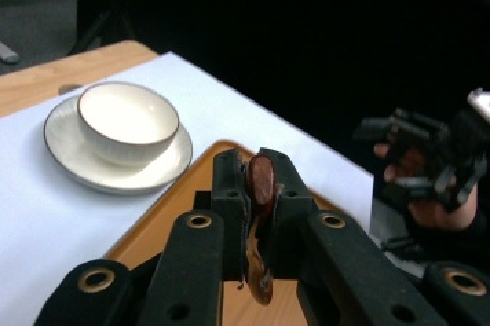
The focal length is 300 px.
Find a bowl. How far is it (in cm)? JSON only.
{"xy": [128, 116], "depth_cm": 39.0}
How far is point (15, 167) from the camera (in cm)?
32.7
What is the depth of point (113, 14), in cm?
140.7
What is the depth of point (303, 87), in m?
1.135
